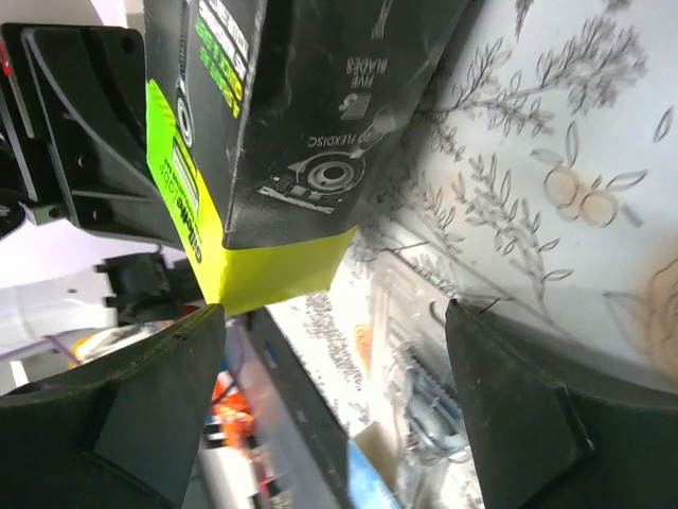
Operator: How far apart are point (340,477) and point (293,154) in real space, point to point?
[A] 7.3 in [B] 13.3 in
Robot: [B] 13.3 in
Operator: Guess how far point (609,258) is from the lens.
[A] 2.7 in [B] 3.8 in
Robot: [B] 3.8 in
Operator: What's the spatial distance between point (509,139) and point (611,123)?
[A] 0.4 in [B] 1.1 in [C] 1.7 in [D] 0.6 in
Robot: [B] 1.1 in
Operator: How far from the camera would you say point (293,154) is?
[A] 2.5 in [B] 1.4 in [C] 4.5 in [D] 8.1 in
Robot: [C] 4.5 in
